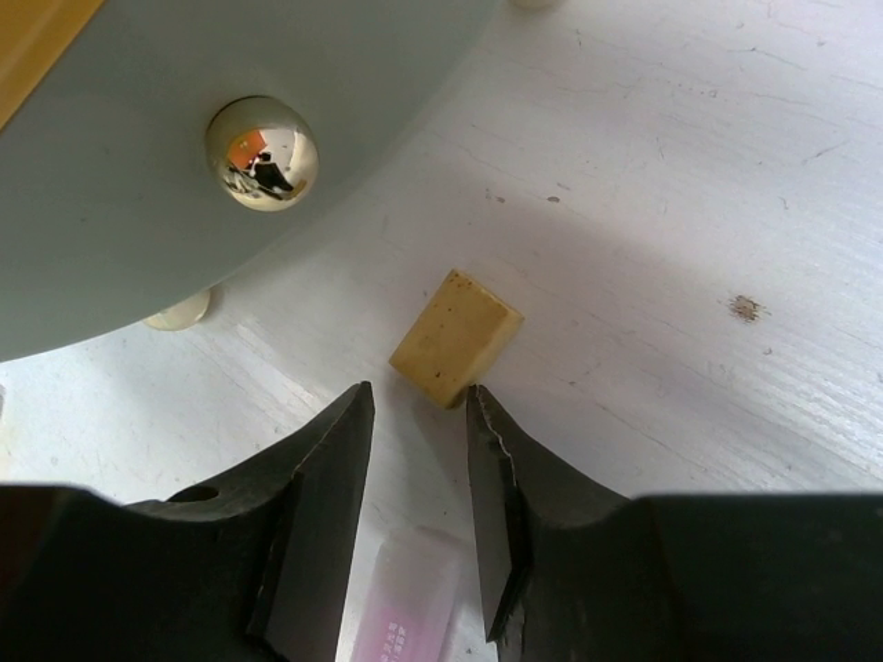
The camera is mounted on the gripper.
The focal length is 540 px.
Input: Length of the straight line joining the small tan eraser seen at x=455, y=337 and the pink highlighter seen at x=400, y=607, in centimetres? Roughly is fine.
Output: around 8 cm
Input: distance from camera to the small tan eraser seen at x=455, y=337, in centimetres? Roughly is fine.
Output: around 14 cm
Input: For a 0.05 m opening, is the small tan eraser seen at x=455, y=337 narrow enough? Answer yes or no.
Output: yes
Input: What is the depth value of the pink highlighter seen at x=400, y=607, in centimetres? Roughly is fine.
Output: around 15 cm
